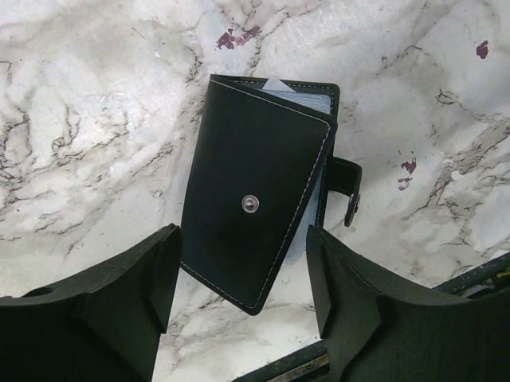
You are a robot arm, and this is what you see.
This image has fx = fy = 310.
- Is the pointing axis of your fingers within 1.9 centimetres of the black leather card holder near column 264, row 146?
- No.
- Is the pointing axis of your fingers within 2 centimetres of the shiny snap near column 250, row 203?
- Yes.
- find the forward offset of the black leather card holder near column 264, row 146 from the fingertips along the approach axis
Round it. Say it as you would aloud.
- Three centimetres.
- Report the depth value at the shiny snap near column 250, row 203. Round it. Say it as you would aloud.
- Fifteen centimetres.
